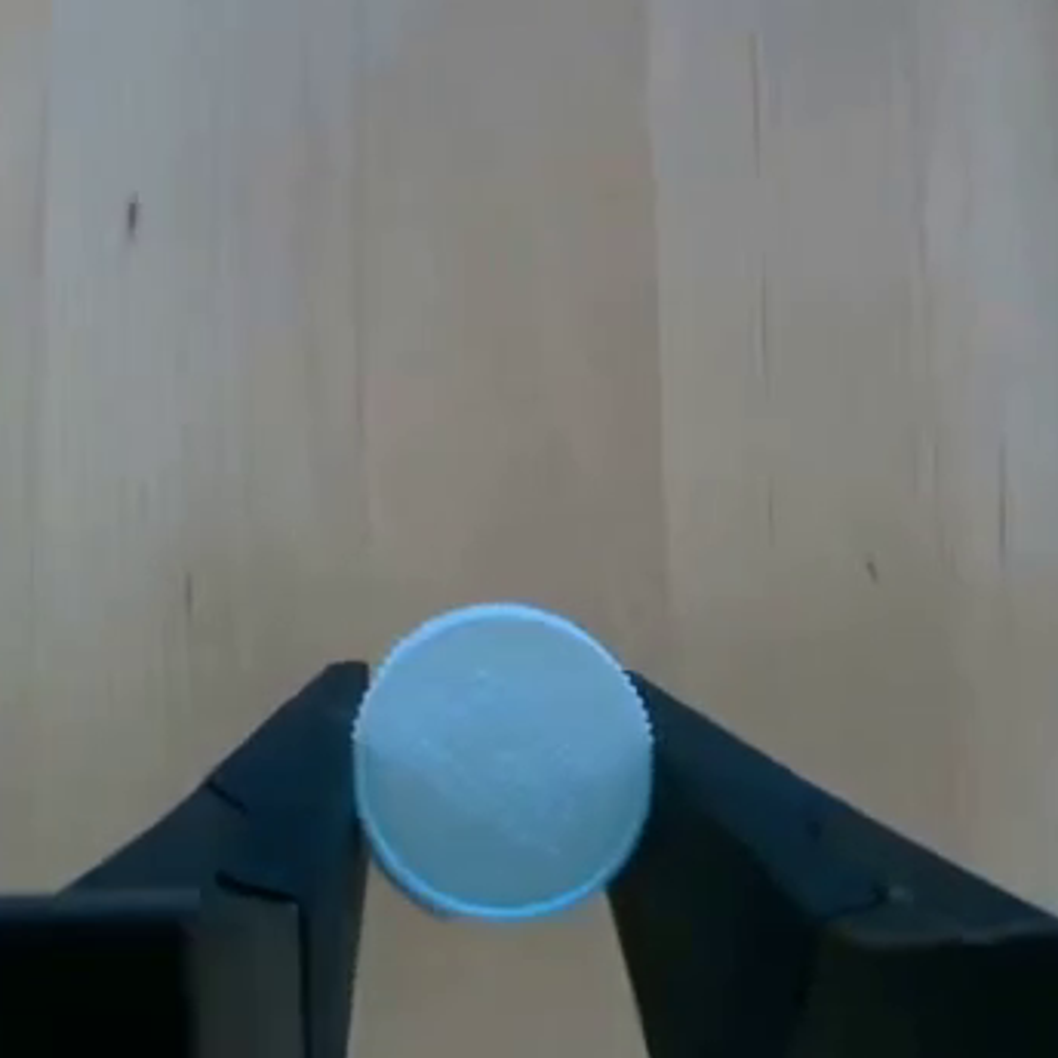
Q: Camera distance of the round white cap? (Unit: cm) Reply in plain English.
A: 8.5 cm from the camera.
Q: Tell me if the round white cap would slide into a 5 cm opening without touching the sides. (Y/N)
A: Y.
